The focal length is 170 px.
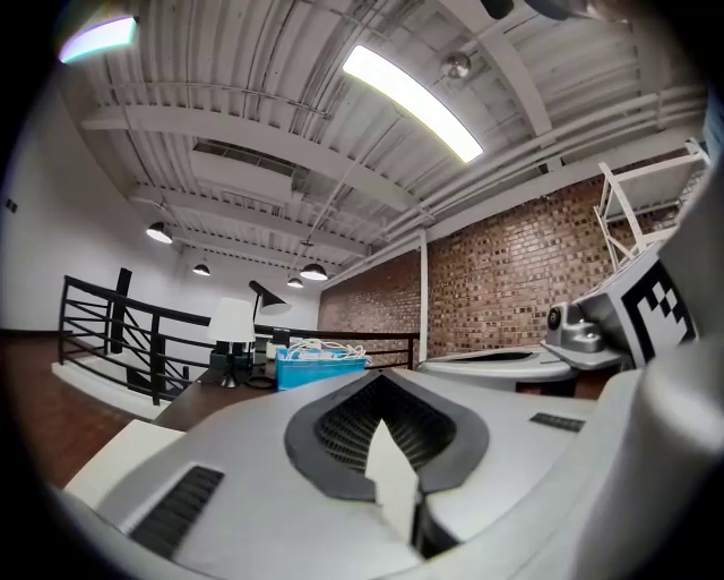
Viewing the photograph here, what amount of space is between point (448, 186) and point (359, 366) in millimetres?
1923

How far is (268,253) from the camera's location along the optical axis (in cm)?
401.5

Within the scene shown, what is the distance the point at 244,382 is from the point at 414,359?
2089mm

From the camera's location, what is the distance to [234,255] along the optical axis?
13.002 feet

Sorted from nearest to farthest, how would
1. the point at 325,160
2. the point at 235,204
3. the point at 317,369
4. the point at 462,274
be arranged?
1. the point at 317,369
2. the point at 325,160
3. the point at 462,274
4. the point at 235,204

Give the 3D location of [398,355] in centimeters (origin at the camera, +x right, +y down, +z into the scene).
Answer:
(41.7, 100.8, 237.8)

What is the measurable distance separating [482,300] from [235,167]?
3.140 m

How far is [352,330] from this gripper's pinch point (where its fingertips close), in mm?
3754

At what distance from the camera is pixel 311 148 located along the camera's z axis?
1484 mm

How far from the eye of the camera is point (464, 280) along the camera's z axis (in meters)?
1.875

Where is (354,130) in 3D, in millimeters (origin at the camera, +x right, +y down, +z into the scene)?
(-160, -1587, 1379)

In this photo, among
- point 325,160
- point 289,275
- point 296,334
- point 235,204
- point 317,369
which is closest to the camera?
point 317,369

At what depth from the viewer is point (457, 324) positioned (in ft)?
6.024

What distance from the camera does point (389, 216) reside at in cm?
277.7

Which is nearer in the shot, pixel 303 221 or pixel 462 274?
pixel 462 274

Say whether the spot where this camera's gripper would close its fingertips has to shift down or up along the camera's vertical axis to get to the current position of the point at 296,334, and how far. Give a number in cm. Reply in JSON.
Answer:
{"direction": "down", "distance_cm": 36.7}

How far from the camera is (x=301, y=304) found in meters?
4.855

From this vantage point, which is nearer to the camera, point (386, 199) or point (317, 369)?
point (317, 369)

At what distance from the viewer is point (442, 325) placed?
6.498 ft

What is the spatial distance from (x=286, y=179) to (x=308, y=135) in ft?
1.828

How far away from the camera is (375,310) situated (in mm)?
3216

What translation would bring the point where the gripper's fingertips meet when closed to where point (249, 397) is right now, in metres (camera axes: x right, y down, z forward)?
(-0.447, 0.350, 0.369)

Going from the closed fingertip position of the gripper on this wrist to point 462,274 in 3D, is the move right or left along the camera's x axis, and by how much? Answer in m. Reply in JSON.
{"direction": "right", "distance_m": 1.097}

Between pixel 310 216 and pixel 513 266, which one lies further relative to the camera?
pixel 310 216

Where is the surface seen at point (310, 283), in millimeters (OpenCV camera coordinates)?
(-1832, -80, 5065)

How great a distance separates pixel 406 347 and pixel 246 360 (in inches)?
80.14

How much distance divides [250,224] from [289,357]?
2935 mm
